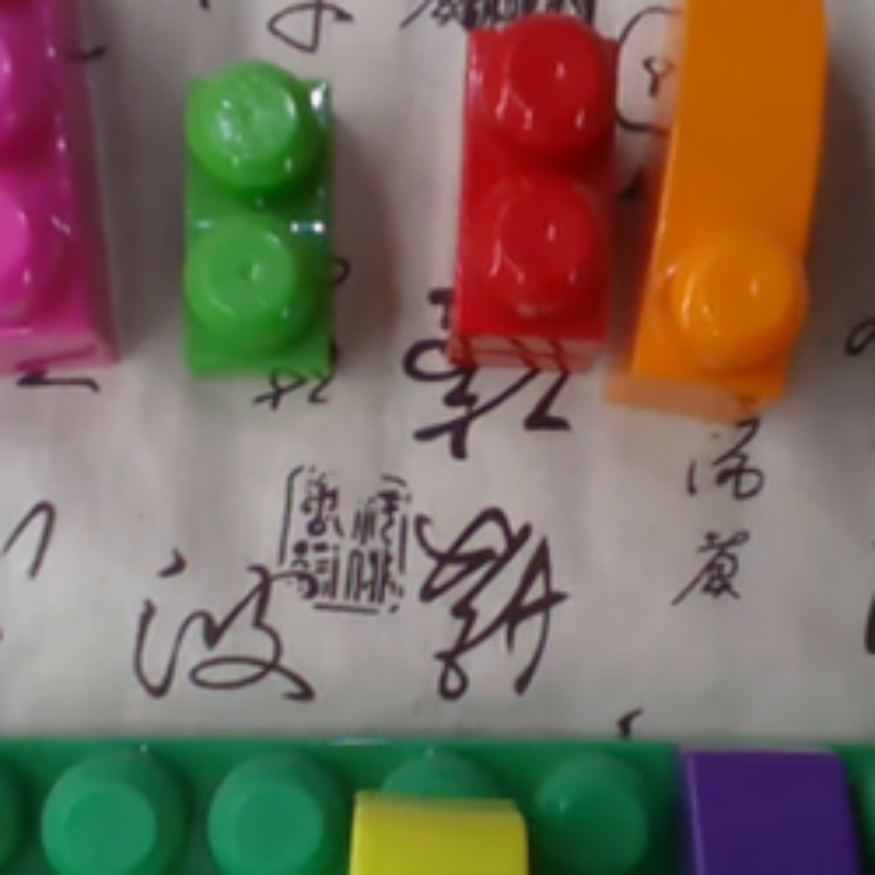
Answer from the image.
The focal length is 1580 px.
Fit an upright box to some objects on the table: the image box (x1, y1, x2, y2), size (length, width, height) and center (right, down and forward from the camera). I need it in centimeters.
- green toy block: [182, 63, 332, 382]; [6.0, 2.9, 3.8]; [-3.7, -4.3, 33.7] cm

